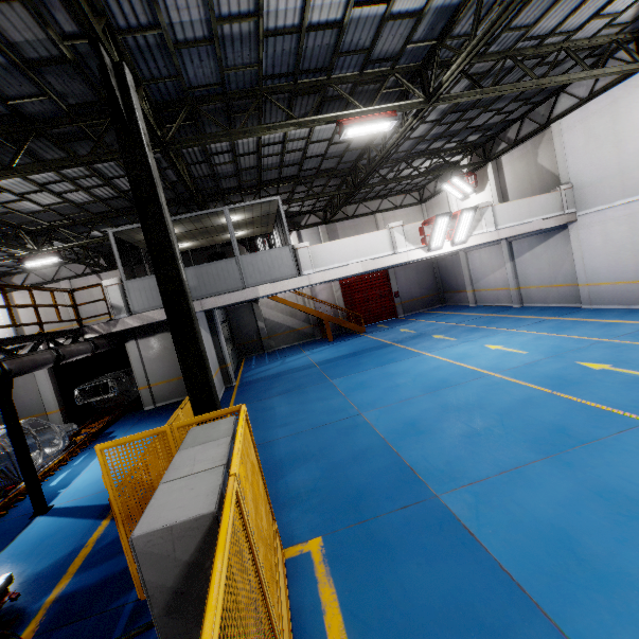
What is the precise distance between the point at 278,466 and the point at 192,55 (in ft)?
30.3

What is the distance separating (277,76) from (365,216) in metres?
17.4

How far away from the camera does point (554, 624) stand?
3.23 meters

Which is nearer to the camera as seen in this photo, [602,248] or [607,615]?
[607,615]

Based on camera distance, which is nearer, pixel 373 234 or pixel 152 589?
pixel 152 589

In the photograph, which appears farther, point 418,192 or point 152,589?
point 418,192

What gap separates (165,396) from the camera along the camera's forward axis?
1577 cm

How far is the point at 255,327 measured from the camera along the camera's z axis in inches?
960

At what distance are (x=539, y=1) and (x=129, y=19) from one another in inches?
376

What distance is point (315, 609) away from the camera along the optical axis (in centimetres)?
391

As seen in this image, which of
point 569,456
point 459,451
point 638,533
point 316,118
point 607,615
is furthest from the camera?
point 316,118

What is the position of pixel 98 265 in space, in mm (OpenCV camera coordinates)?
(-13661, -3322, 20601)

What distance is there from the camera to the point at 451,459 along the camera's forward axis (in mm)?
6224

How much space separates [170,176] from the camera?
517 inches

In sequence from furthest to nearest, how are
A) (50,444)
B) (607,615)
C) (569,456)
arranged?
(50,444) → (569,456) → (607,615)

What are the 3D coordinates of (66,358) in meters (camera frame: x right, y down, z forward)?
(-7.03, 1.09, 9.26)

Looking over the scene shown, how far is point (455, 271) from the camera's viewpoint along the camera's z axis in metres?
24.4

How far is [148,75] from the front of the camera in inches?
301

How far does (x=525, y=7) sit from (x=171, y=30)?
27.8 ft

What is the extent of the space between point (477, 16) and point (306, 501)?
35.1 feet

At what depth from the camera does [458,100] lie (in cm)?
1011

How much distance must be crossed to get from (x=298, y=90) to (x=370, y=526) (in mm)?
10407

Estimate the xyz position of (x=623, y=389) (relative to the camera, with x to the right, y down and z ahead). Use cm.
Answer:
(643, 148, 732)
